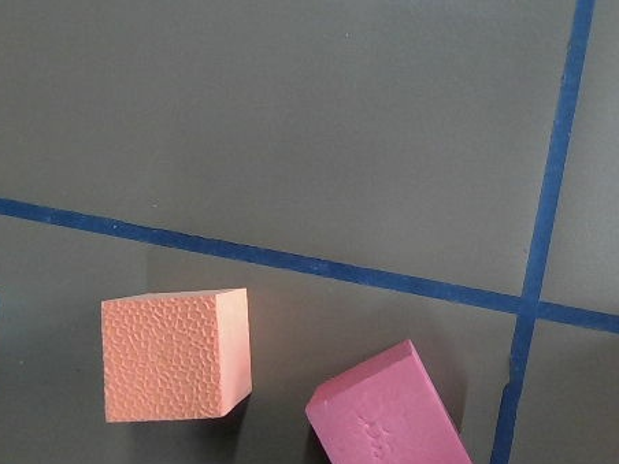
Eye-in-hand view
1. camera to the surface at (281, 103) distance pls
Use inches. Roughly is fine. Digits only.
15
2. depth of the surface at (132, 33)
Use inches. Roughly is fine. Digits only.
15
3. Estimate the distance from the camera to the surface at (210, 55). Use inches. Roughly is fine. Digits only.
15
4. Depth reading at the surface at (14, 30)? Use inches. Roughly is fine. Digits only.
16
